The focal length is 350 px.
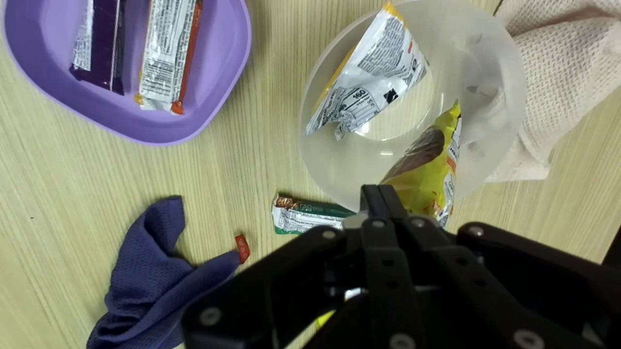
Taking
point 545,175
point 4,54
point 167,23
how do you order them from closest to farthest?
point 167,23 → point 4,54 → point 545,175

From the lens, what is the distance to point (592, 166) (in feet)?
1.499

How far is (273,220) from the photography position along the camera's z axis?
0.448 m

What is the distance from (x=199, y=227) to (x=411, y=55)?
0.316 meters

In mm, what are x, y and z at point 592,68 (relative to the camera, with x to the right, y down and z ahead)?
(239, -88, 304)

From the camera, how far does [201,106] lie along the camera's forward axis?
0.363 metres

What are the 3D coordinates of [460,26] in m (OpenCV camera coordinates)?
(0.132, -0.130, 0.319)

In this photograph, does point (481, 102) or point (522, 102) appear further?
point (481, 102)

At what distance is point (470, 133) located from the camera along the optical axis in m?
0.381

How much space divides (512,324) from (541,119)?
32.6cm

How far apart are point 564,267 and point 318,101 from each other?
223mm

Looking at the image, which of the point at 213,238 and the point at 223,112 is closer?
the point at 223,112

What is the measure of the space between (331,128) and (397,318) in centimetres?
30.4

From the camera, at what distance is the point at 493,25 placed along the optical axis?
0.283 m

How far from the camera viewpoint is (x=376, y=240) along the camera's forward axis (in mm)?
112

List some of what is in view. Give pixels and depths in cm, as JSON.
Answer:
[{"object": "green wrapped bar", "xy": [310, 215], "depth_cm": 42.2}]

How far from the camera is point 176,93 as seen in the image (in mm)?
332

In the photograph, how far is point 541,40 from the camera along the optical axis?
31.8cm
